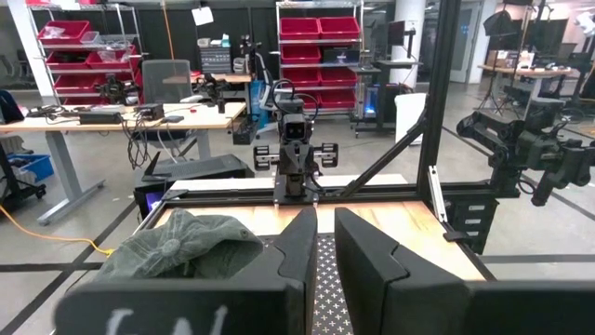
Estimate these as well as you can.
The depth of the spot at column 372, row 227 is 9 cm.
The distance between the lens and the spot at column 289, row 186 is 83 cm.
In the comparison between the spot at column 75, row 130 and the spot at column 114, row 215, the closer to the camera is the spot at column 75, row 130.
